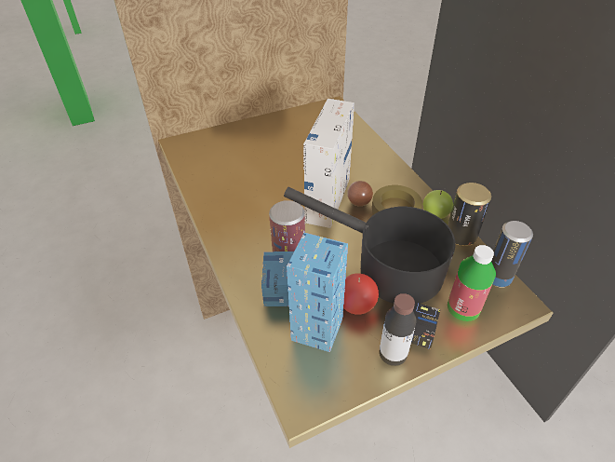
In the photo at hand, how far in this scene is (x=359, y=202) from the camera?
3.451 feet

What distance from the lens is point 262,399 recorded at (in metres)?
1.61

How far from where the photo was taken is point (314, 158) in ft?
3.01

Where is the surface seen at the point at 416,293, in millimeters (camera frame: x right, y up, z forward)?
(197, -114, 867)

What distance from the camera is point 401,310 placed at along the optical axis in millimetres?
711

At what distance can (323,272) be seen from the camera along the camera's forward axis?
691 mm

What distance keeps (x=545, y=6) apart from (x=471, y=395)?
1186 mm

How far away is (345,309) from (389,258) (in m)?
0.17

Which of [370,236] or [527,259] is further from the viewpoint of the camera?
[527,259]

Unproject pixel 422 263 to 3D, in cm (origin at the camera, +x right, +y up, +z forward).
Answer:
(23.1, -6.4, 95.8)

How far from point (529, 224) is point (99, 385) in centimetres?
145.9

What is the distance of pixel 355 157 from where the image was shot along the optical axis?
1209mm

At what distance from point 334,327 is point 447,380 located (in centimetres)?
101.0

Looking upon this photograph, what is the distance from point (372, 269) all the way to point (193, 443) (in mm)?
987

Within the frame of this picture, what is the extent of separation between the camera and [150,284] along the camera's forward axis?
1.96 m

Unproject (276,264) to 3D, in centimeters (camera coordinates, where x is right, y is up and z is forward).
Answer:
(-5.5, -6.0, 88.2)

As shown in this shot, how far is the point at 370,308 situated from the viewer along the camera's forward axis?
0.85m

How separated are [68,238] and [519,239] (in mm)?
1916

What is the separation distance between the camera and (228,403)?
1601 millimetres
